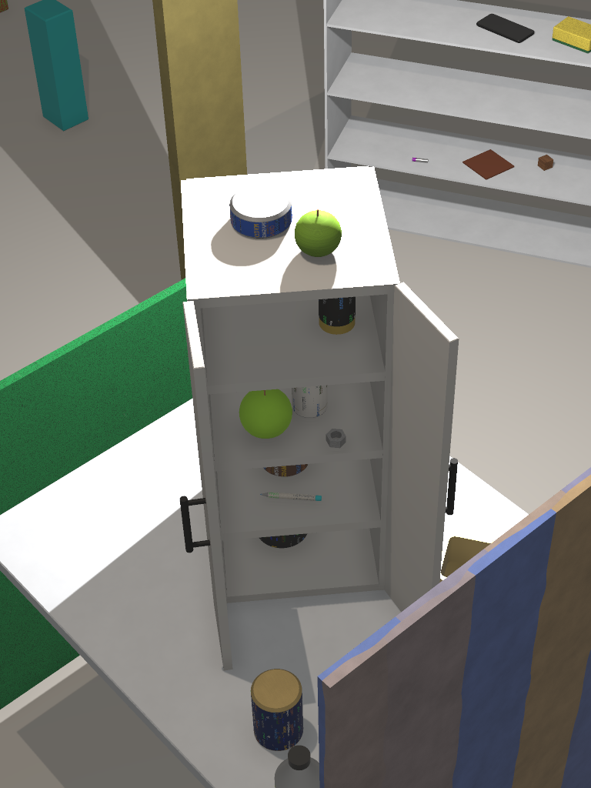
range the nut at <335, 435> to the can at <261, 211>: 0.37 m
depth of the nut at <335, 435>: 2.06 m
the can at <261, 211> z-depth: 1.89 m
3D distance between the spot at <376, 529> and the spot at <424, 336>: 0.52 m
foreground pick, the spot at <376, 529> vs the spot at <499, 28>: the spot at <376, 529>
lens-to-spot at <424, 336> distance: 1.80 m
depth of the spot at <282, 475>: 2.21 m
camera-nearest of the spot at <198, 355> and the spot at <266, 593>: the spot at <198, 355>
